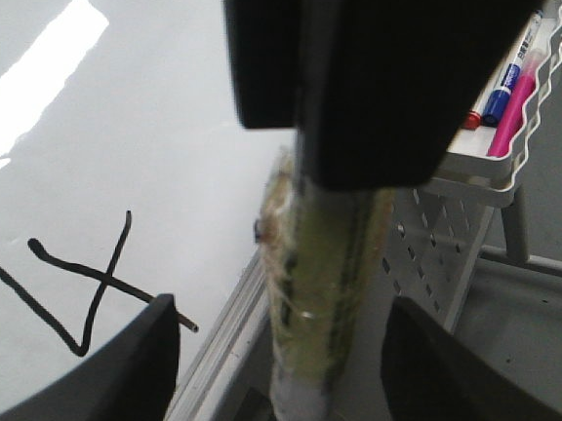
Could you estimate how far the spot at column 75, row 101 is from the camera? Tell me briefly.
Close to 21.1 cm.
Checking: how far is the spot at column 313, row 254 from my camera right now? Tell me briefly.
8.2 cm, roughly.
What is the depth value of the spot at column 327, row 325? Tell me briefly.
Roughly 9.1 cm.
